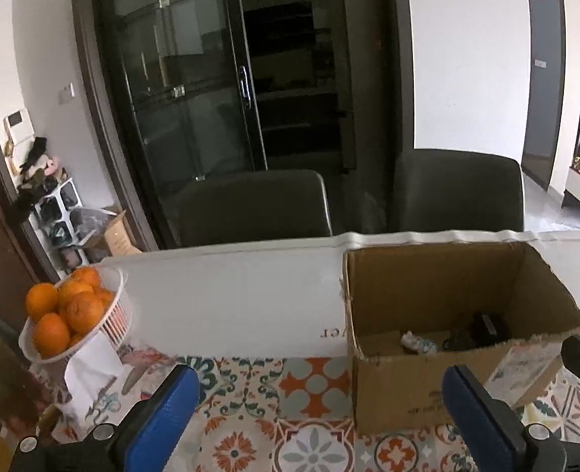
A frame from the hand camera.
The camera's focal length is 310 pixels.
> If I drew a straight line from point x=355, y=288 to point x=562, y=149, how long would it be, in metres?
2.992 metres
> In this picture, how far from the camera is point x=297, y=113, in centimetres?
311.3 centimetres
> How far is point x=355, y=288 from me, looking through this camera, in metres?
0.362 metres
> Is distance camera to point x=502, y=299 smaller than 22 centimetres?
no
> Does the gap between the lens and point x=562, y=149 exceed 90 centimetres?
yes
